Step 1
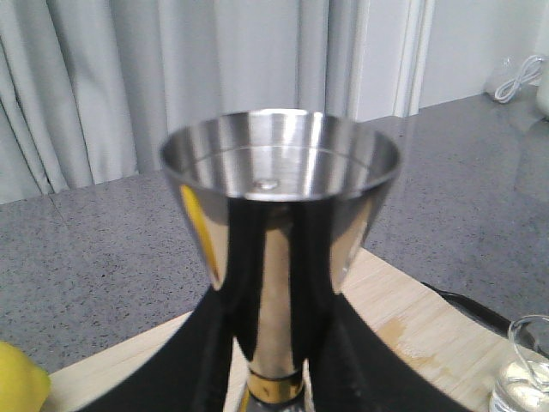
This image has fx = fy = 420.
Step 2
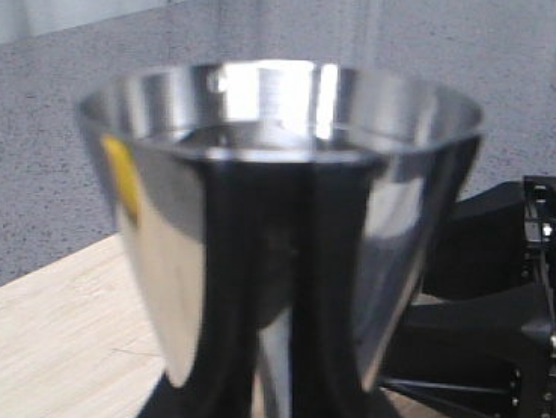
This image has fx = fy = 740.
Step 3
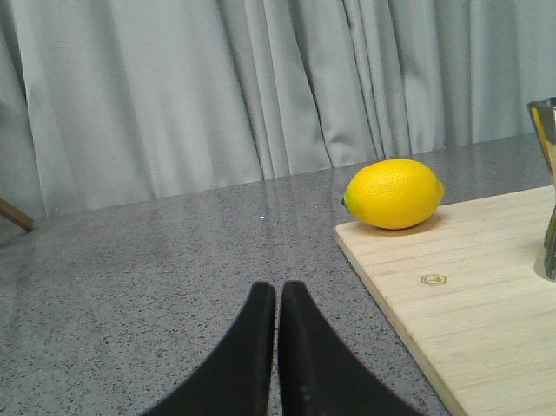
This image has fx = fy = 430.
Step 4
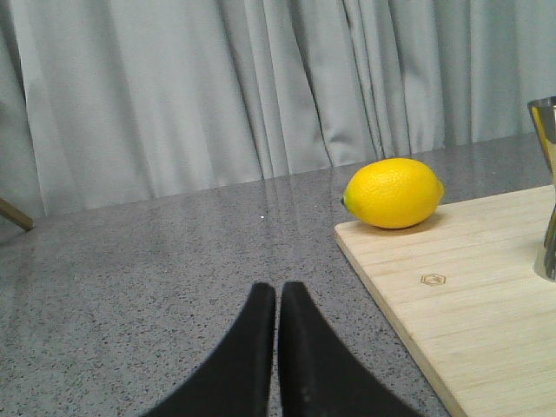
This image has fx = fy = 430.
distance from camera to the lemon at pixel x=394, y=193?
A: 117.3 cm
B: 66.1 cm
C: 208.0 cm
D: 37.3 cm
D
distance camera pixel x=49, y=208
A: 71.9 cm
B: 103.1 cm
A
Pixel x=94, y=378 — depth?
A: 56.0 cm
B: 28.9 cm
B
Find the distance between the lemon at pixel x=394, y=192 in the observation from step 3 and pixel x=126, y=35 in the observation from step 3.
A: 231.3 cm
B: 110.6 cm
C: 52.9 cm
C
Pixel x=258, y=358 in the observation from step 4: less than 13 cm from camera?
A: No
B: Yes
B
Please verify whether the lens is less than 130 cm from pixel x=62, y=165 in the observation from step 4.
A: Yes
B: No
A
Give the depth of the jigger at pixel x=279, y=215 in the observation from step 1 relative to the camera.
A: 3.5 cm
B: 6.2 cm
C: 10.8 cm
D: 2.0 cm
B
